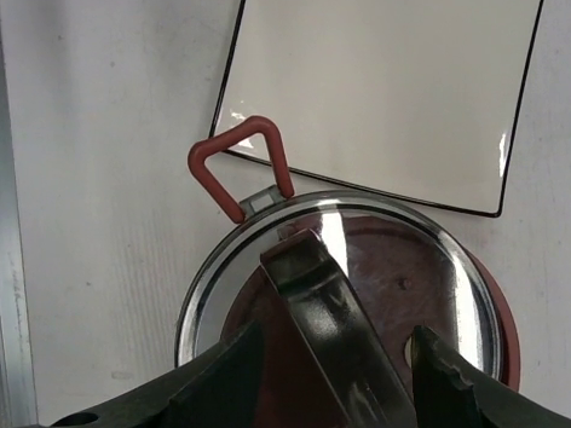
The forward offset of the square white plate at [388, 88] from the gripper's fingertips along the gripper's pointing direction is 0.254 m.
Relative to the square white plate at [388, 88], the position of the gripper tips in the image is lower.
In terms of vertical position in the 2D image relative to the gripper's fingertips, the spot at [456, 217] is further up.
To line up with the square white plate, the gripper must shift right.
